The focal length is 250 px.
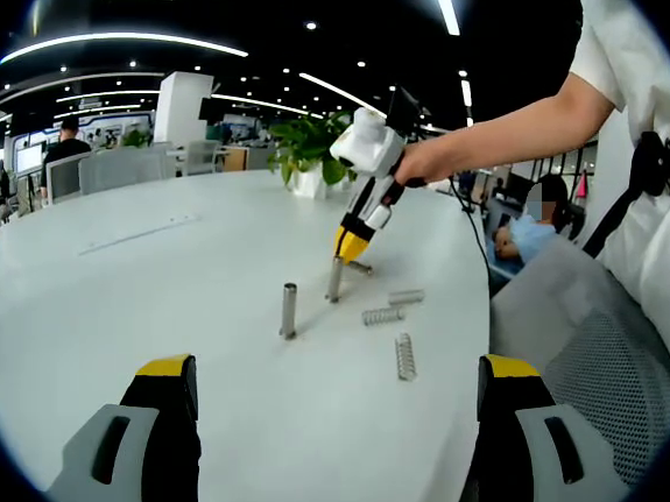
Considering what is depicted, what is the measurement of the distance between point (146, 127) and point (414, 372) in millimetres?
6774

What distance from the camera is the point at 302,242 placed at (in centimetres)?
44.5

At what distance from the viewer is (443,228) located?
0.724 metres

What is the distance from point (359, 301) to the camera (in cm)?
30.4

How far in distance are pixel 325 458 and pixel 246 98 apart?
6.977 meters

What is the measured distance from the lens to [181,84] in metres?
3.682

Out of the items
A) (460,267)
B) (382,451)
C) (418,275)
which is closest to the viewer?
(382,451)

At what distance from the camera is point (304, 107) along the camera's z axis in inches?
228.41

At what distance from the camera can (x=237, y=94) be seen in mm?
5123

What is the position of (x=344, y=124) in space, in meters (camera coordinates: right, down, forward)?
(0.030, -0.390, 0.687)

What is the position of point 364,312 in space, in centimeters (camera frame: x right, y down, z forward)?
(3.4, 7.2, 27.9)

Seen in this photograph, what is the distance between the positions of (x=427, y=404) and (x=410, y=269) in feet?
0.868

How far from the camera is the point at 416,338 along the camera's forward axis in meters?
0.252

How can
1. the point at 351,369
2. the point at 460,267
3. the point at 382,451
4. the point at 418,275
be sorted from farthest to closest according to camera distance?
the point at 460,267, the point at 418,275, the point at 351,369, the point at 382,451

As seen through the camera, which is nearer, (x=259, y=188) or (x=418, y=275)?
(x=418, y=275)

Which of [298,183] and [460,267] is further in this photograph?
[298,183]

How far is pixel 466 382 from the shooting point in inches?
7.60

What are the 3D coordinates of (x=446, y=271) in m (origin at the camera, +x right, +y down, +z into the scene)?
(0.209, 0.039, 0.426)

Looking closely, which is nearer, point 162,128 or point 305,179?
point 305,179

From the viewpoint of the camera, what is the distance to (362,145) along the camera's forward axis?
27.0 cm

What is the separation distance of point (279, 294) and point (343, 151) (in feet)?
0.621

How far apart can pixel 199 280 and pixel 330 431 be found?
240mm

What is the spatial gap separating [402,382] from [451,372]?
59 mm
